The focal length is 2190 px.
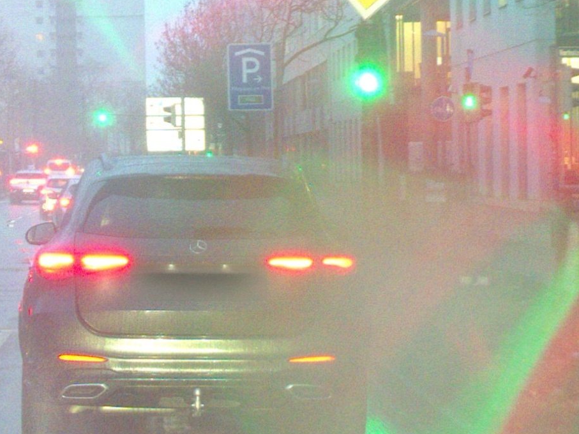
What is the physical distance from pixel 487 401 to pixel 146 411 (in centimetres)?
305

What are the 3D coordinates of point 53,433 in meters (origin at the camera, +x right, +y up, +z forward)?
(-1.16, -1.05, 10.69)

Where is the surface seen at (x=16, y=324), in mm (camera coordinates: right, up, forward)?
(-1326, -521, 10627)

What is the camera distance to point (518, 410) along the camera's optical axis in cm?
1196

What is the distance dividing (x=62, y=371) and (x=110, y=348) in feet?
0.86

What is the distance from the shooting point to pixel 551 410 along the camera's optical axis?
1161 cm

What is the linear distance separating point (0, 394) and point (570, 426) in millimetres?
2964

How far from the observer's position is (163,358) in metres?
10.7

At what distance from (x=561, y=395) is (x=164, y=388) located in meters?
2.72

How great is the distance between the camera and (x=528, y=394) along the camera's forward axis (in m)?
12.8

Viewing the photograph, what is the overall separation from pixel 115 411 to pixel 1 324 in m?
0.70

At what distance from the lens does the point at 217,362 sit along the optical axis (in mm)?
10661

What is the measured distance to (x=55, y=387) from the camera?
10.7 metres

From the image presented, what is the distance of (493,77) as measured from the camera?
49.0 meters

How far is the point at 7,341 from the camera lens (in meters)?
10.7

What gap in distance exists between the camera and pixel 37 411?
10.6 meters

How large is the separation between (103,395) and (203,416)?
50cm

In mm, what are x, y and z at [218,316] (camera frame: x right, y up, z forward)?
(-351, -485, 10763)
